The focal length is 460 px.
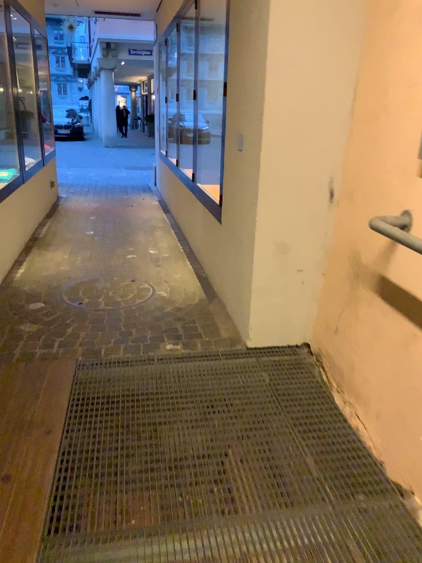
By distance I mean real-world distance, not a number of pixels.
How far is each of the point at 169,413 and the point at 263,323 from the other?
2.60 feet

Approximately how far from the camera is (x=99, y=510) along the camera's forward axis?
1.54 m

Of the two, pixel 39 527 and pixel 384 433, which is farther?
pixel 384 433

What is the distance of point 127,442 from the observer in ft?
6.01

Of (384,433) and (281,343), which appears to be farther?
(281,343)

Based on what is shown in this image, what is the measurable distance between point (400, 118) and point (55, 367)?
6.34 feet

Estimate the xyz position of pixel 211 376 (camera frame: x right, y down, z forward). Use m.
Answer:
(0.00, 0.51, 2.34)

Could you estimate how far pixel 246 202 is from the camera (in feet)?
8.18

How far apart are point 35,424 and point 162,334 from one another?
0.96 m

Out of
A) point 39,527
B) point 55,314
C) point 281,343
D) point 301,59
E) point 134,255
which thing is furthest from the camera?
point 134,255

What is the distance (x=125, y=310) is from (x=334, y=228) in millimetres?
1415

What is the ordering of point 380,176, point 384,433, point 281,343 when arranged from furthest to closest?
1. point 281,343
2. point 380,176
3. point 384,433

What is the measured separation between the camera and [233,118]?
2.58m

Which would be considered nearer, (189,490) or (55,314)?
(189,490)

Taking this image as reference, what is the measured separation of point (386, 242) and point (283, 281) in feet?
2.28

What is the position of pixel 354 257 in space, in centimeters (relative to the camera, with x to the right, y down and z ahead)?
(68, -9, 220)

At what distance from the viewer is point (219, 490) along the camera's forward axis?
163 centimetres

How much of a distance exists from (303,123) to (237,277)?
0.91m

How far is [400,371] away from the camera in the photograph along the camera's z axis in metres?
1.76

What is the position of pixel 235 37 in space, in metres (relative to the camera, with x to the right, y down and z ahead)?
(0.14, -1.33, 2.60)

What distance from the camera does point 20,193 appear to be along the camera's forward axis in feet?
13.5

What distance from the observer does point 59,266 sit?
380 cm

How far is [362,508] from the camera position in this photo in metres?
1.57
